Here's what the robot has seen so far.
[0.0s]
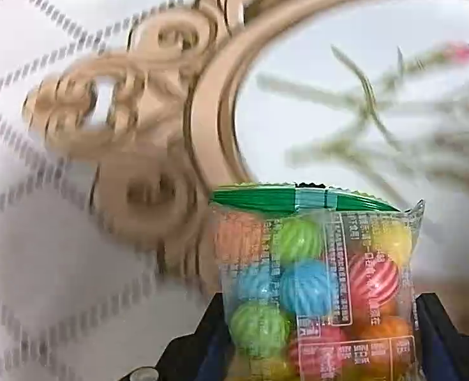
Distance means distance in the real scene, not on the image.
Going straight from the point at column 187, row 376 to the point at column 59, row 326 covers 3.2 inches.
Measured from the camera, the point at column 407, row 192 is 5.8 inches away.
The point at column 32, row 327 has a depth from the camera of 5.5 inches.
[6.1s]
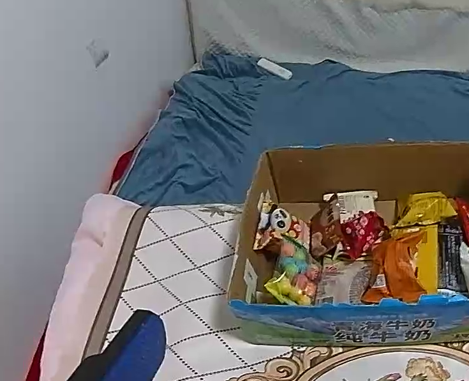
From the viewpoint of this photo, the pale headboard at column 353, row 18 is 60.5 inches away.
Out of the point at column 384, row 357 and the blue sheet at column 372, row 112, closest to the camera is the point at column 384, row 357.
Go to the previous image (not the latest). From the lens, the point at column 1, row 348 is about 5.4 inches away.
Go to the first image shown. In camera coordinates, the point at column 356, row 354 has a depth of 3.9 inches.
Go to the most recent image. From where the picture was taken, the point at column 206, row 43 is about 69.8 inches away.
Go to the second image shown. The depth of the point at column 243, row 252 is 18.5 inches.
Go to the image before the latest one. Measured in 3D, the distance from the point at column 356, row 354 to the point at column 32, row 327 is 4.9 inches.
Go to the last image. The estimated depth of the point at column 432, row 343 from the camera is 16.2 inches.
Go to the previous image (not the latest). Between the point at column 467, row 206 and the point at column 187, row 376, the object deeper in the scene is the point at column 467, row 206.
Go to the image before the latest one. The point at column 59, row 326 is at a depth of 5.5 inches.
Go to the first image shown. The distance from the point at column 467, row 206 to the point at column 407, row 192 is 1.1 inches.
